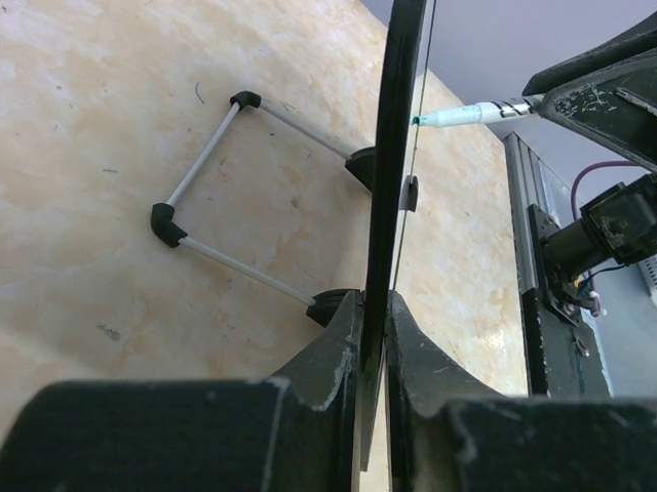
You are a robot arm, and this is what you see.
> How far from the camera would you say point (104, 109) is? Tell me briefly.
It's roughly 0.266 m from the lens.
> How far from the camera would you say point (533, 351) is? Tell me briefly.
It's roughly 0.419 m from the lens.
> How far from the camera would you say point (220, 370) is? Tell me briefly.
It's roughly 0.223 m from the lens.
